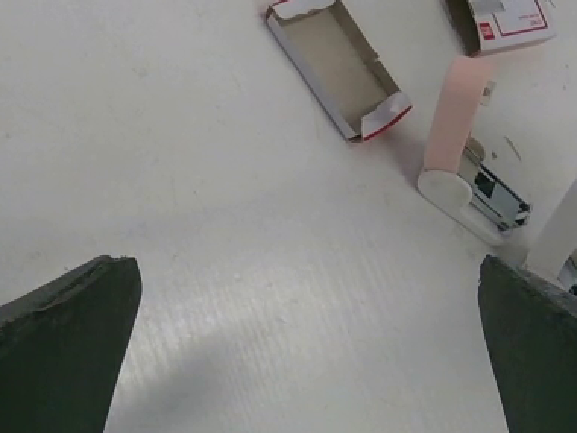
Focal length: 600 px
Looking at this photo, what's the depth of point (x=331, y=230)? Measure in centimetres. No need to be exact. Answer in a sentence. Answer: In this image, the depth of point (x=331, y=230) is roughly 26 cm.
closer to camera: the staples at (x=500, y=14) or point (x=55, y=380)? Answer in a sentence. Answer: Of point (x=55, y=380) and the staples at (x=500, y=14), the one nearer the lens is point (x=55, y=380).
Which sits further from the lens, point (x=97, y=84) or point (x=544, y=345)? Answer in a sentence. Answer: Between point (x=97, y=84) and point (x=544, y=345), the one that lies farther from the camera is point (x=97, y=84).
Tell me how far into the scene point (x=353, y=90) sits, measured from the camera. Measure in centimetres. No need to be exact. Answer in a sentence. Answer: From the lens, point (x=353, y=90) is about 28 cm away.
